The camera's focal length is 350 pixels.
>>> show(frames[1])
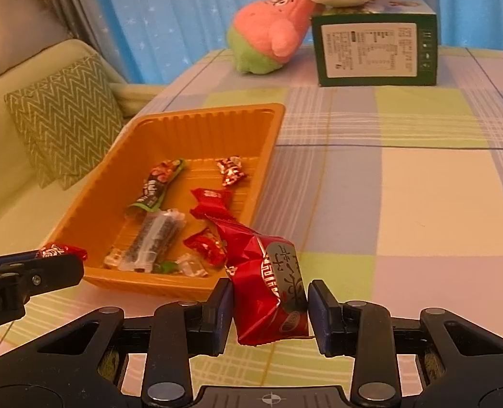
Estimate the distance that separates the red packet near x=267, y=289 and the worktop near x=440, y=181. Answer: ~12.6 inches
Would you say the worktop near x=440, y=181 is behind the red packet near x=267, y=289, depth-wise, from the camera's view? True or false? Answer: true
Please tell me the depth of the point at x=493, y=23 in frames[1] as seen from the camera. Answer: ~25.7 inches
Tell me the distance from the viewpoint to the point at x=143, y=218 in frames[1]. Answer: ~16.8 inches
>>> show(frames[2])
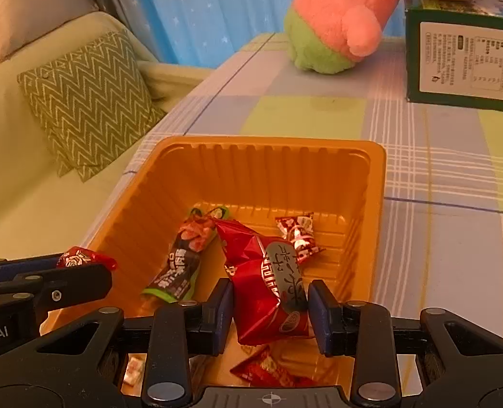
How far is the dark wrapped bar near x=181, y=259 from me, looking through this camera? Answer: ~11.4 inches
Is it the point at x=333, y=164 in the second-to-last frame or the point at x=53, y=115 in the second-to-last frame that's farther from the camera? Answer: the point at x=53, y=115 in the second-to-last frame
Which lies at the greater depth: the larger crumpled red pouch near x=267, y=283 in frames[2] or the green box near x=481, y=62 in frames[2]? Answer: the green box
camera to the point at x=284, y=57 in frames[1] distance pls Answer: ~25.3 inches
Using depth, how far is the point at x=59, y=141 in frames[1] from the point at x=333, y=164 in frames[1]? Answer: ~41.8 inches
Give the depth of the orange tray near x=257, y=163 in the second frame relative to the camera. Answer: ~12.7 inches
